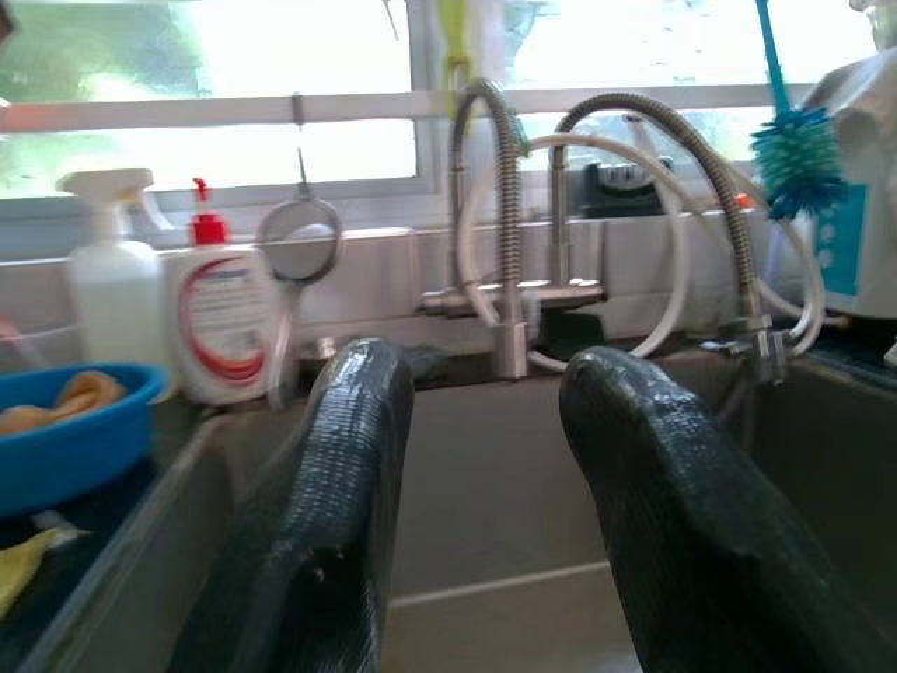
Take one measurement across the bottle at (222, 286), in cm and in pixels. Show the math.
True size ≈ 15.3 cm
Opposite edges: (222, 219), (222, 404)
Size in the image = 404 - 219 = 185 px
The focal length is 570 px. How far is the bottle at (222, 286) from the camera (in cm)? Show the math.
Depth = focal length × true size / size in the image = 570 × 15.3 / 185 = 47.1 cm
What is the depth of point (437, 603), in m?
0.55
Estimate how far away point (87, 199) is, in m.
0.46
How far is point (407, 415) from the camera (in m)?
0.10
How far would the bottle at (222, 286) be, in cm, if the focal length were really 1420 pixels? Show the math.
Depth = focal length × true size / size in the image = 1420 × 15.3 / 185 = 117.4 cm
